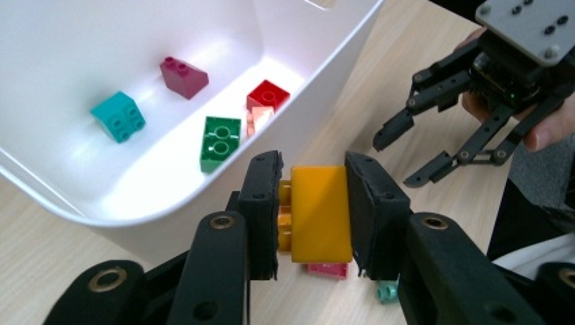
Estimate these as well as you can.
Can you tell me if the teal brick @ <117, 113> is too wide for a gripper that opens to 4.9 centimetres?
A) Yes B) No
B
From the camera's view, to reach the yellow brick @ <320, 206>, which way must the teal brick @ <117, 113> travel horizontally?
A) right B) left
A
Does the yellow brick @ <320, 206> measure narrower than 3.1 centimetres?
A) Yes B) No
A
